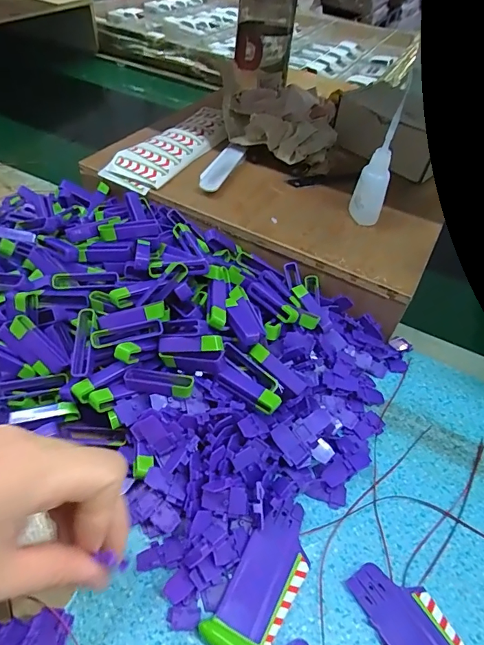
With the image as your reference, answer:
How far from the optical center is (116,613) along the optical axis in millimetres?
231

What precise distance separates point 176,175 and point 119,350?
0.227 m

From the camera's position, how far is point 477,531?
272 millimetres

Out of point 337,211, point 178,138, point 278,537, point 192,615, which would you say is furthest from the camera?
point 178,138

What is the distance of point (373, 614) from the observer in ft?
0.769

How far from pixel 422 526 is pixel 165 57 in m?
0.837

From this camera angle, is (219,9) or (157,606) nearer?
(157,606)

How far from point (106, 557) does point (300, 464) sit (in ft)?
0.430

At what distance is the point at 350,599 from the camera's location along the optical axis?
24.3 centimetres

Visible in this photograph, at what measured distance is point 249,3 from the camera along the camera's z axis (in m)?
0.513

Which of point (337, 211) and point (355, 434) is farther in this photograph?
point (337, 211)

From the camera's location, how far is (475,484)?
0.293 meters

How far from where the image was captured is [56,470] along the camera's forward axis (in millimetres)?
170

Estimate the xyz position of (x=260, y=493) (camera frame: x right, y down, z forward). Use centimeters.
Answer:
(1.1, 10.4, 25.5)

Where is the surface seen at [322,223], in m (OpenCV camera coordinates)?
(0.073, -0.091, 0.382)

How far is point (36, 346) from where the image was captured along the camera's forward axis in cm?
28.4

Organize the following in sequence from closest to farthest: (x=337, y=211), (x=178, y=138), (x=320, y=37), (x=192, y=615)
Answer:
(x=192, y=615) → (x=337, y=211) → (x=178, y=138) → (x=320, y=37)

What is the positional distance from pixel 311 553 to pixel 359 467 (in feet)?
0.215

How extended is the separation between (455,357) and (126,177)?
352 millimetres

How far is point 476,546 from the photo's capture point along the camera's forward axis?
266 millimetres

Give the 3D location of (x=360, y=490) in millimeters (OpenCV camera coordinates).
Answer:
(80, 114, 284)

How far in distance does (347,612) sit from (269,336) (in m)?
0.176

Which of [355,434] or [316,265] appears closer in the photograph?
[355,434]
